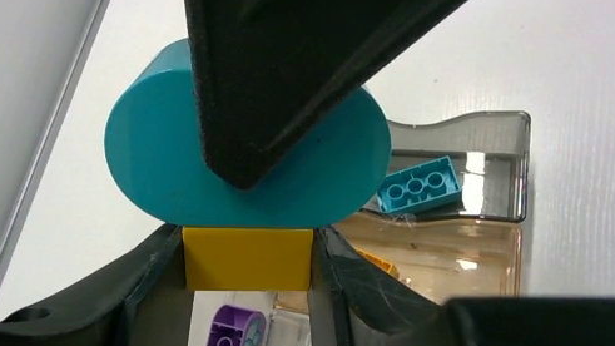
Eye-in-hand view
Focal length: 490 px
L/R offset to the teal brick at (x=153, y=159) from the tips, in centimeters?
1.9 left
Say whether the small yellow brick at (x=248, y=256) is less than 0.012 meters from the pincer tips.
No.
